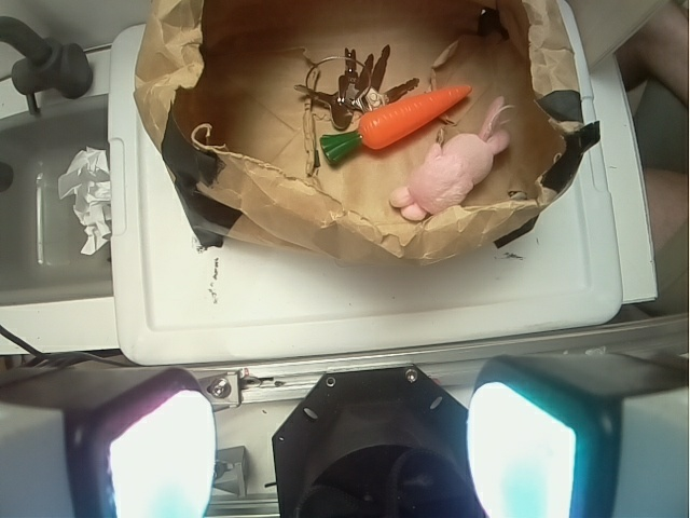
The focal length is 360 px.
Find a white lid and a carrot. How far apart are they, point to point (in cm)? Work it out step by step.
White lid: at (323, 312), depth: about 28.0 cm
Carrot: at (404, 116), depth: about 26.8 cm
Gap across the image: about 16.3 cm
Depth gap = 28.0 - 26.8 = 1.2 cm
Total distance = sqrt(gap across the image^2 + depth gap^2) = sqrt(16.3^2 + 1.2^2) = 16.3 cm
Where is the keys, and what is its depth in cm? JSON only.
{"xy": [352, 83], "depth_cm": 29.0}
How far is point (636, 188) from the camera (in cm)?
27.8
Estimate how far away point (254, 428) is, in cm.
27.7
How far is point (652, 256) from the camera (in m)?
0.27
